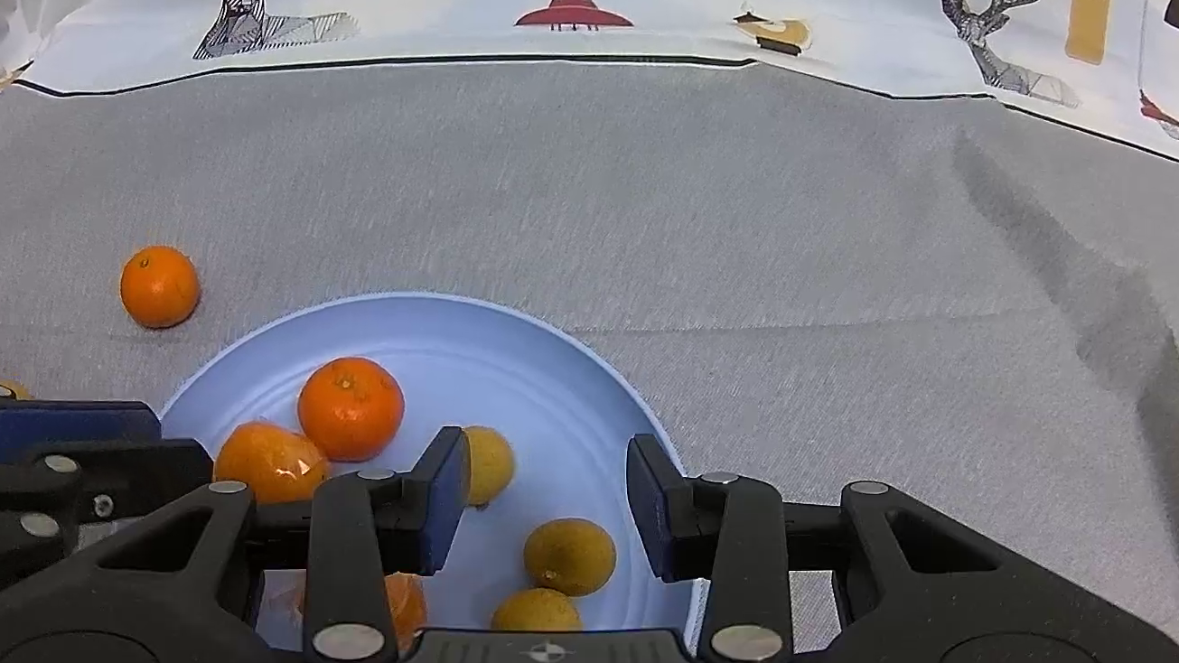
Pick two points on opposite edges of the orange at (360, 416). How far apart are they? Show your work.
Real size ~ 3.7 cm
Endpoints: (315, 371), (388, 444)
Size in the image = sqrt((388 - 315)**2 + (444 - 371)**2) = 103 px
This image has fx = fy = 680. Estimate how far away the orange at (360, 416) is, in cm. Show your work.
Distance from the camera = focal length * real size / size in the image = 680 * 3.7 / 103 = 24.4 cm
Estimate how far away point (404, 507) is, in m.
0.099
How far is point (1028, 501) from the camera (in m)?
0.233
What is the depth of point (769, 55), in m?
0.422
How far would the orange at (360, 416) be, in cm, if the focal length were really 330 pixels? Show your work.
Distance from the camera = focal length * real size / size in the image = 330 * 3.7 / 103 = 11.9 cm
